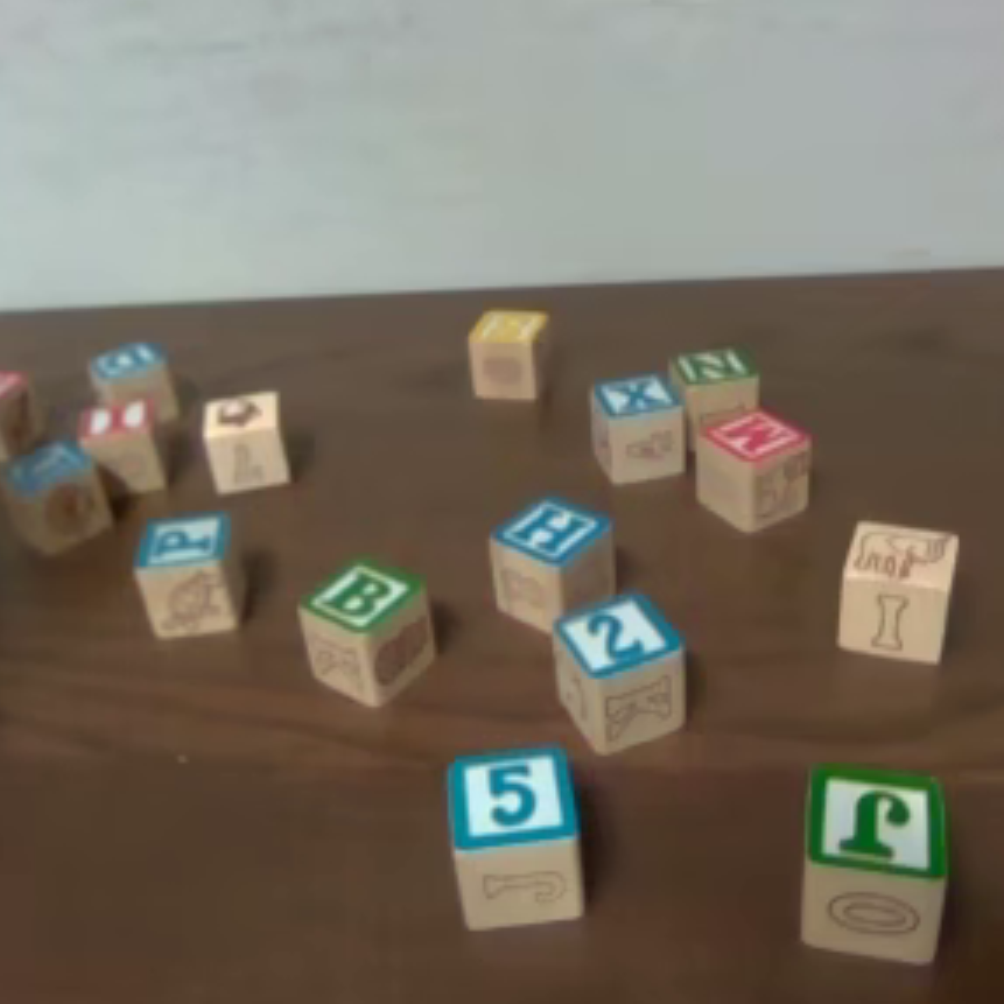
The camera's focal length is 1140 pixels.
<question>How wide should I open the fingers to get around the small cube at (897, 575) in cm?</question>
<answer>2.9 cm</answer>
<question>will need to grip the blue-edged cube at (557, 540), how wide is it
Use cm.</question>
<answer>3.9 cm</answer>
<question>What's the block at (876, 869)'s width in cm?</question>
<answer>2.9 cm</answer>
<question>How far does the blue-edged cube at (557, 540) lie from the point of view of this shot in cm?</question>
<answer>36.2 cm</answer>
